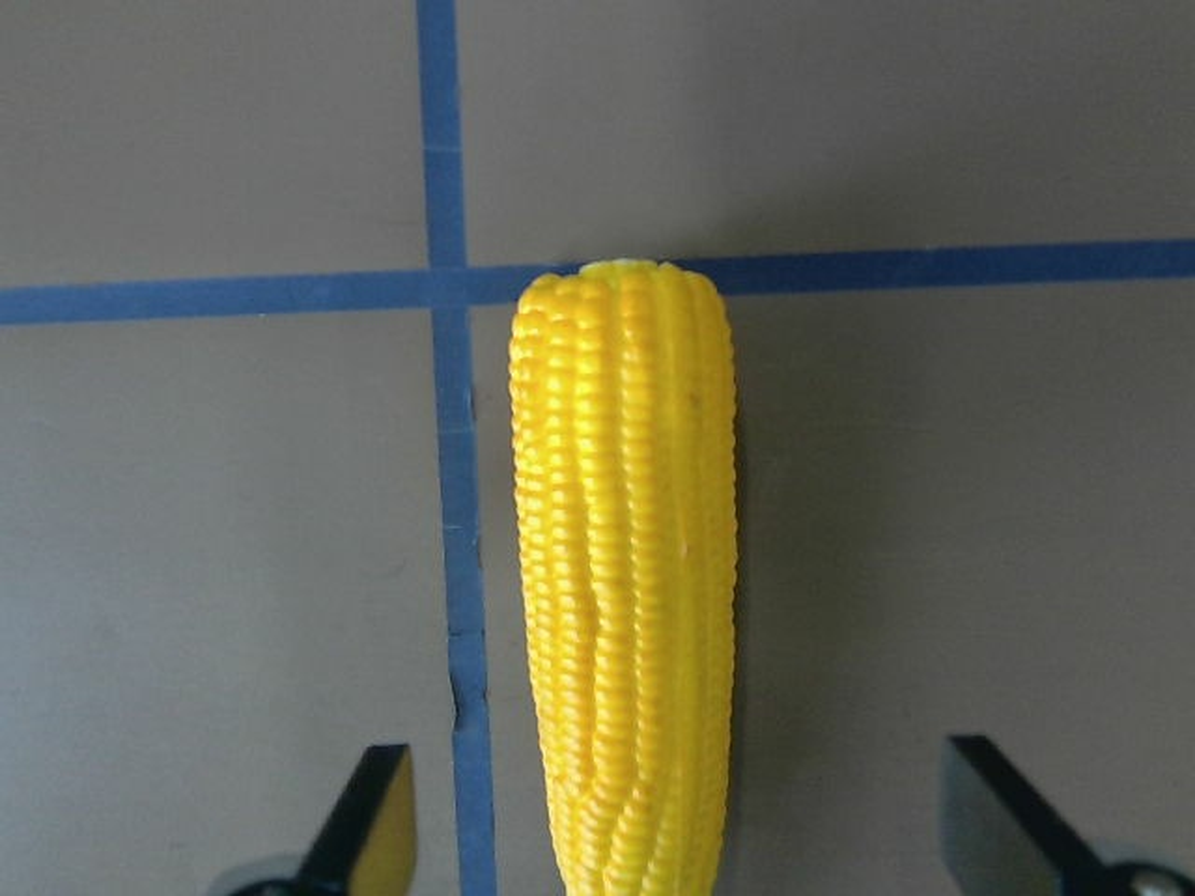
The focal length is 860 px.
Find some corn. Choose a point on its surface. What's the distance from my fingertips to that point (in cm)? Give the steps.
Where the fingertips would meet: at (669, 761), depth ~ 16.0 cm
Corn: at (620, 344), depth ~ 18.3 cm
Ahead = object depth - fingertip depth = 18.3 - 16.0 = 2.3 cm
Right of the fingertips ~ -0.9 cm
Down from the fingertips ~ -8.0 cm
Total distance = sqrt(ahead**2 + right**2 + down**2) = sqrt(2.3**2 + (-0.9)**2 + (-8.0)**2) = 8.4 cm
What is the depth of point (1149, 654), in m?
0.229
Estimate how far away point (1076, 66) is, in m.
0.215
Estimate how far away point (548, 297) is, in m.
0.187
